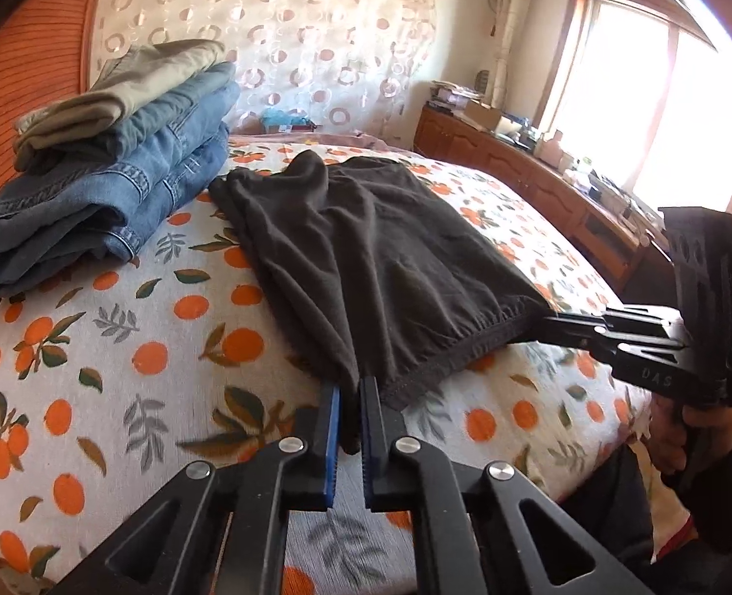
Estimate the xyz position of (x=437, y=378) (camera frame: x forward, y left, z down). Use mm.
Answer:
(149, -37, 42)

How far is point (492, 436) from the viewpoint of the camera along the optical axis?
0.139 meters

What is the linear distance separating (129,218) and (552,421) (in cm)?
28.3

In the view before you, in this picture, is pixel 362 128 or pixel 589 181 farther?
pixel 362 128

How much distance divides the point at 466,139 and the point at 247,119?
56.11 inches

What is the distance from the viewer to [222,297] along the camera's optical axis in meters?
0.163

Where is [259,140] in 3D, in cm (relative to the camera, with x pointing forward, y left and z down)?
(113.2, 45.3, -69.0)

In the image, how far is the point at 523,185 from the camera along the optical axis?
1398 mm

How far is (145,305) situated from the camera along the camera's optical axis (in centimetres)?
14.4

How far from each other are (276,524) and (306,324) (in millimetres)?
110

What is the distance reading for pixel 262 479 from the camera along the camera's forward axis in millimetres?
61

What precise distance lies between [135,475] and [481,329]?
19.4 cm

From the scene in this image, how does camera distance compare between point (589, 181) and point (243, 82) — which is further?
point (243, 82)

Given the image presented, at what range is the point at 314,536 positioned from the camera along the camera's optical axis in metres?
0.089

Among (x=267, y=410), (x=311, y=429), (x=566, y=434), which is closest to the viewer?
(x=311, y=429)

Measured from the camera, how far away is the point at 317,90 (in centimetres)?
167.1

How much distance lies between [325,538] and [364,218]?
8.06 inches

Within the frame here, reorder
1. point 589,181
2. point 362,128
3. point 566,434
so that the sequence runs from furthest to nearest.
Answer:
1. point 362,128
2. point 589,181
3. point 566,434

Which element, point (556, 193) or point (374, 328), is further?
point (556, 193)

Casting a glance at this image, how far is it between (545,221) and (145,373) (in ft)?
1.802

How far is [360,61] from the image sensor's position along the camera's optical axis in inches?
62.41

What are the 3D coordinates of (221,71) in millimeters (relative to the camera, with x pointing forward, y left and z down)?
(209, 136, -225)

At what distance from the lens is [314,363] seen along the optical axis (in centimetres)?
14.2
